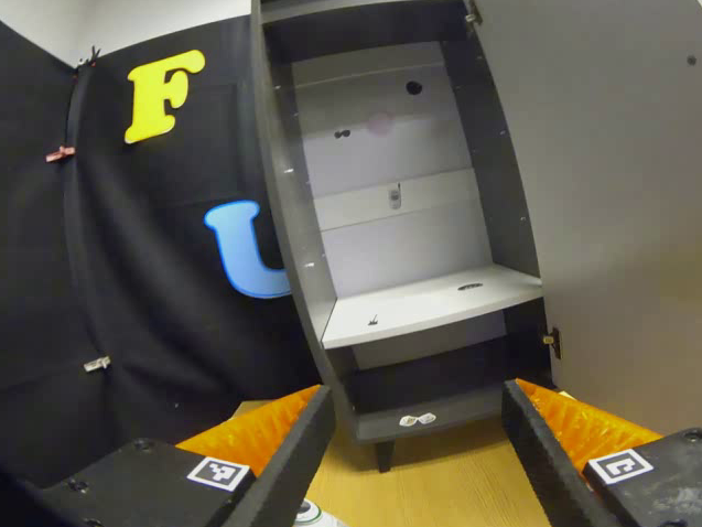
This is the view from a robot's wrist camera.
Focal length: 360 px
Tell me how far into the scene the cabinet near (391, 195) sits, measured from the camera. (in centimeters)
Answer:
roughly 74.3 centimeters
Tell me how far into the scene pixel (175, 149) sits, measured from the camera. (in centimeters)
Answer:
roughly 92.1 centimeters
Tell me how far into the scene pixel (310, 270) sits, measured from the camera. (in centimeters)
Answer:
roughly 56.4 centimeters
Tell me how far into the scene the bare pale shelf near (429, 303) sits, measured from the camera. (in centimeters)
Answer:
roughly 57.4 centimeters
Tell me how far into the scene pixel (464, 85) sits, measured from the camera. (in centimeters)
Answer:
roughly 60.2 centimeters
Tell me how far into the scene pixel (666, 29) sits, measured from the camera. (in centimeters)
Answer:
roughly 12.5 centimeters
